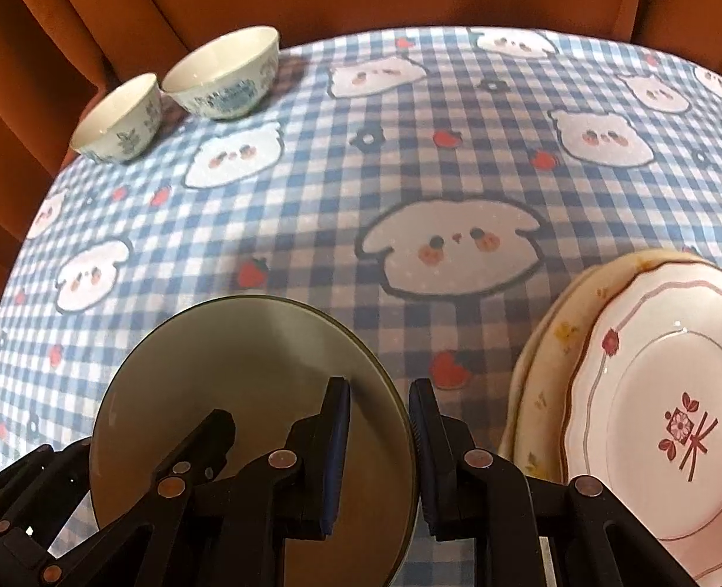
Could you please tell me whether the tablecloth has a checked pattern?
Yes, it does.
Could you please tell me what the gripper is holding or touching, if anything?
The black gripper has its jaws at the rim of a round, dull olive-beige dish.
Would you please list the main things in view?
Bowls, plates, checked tablecloth, brown-orange curtain, black gripper
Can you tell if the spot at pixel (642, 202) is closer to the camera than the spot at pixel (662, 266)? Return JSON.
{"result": false}
